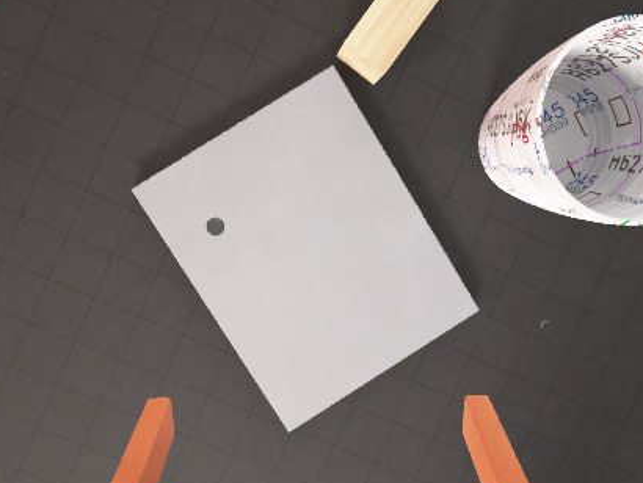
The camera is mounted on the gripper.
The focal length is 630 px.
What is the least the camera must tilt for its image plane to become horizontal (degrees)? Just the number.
7
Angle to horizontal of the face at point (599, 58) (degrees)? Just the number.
83
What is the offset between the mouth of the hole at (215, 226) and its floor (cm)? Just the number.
0.5
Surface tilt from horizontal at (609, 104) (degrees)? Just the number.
81
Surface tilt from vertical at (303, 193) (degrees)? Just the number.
90
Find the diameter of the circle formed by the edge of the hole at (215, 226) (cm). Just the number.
0.8
